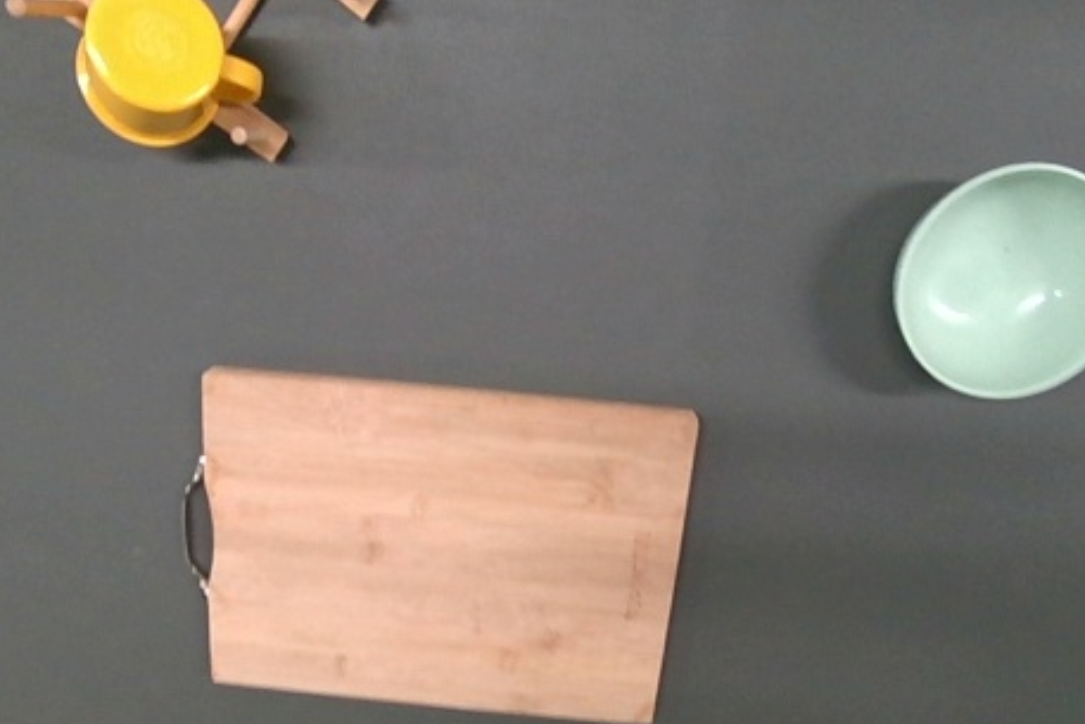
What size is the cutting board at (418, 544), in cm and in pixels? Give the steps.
True size: about 32.4 cm
Edges: (213, 526), (674, 568)
Size in the image = sqrt((674 - 213)^2 + (568 - 526)^2) = 463 px
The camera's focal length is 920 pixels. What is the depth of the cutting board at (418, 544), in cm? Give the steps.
Distance from the camera = focal length * true size / size in the image = 920 * 32.4 / 463 = 64.4 cm
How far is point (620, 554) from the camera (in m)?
0.635
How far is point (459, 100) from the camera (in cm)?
56.2
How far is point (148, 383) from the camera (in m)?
0.627
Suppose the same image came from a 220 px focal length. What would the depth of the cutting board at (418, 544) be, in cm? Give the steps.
Distance from the camera = focal length * true size / size in the image = 220 * 32.4 / 463 = 15.4 cm
